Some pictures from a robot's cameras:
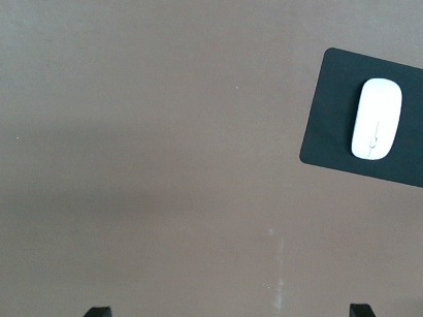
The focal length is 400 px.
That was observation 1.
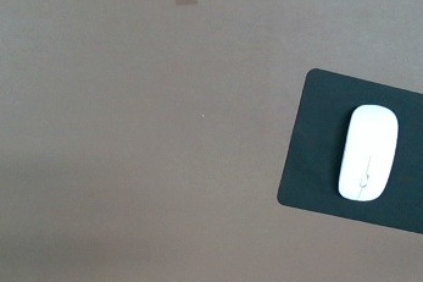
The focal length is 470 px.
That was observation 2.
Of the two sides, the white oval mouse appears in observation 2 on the right.
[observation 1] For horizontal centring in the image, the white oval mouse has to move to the left.
